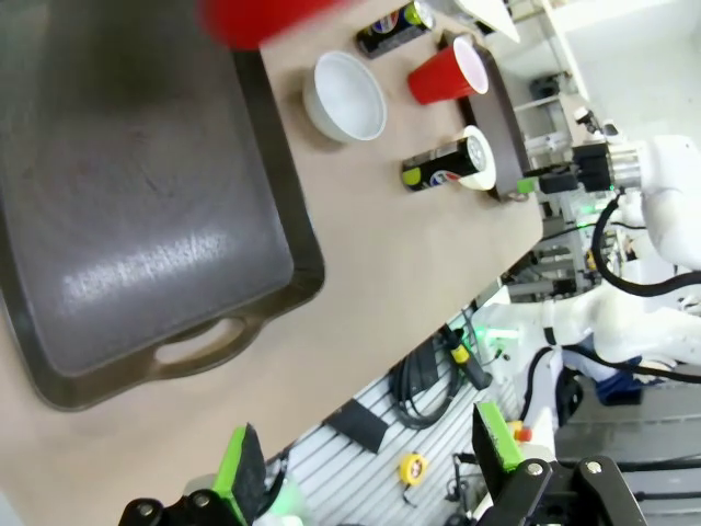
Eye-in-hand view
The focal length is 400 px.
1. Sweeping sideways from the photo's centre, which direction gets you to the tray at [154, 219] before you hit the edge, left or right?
left
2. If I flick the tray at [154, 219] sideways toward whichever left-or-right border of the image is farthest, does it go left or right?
right
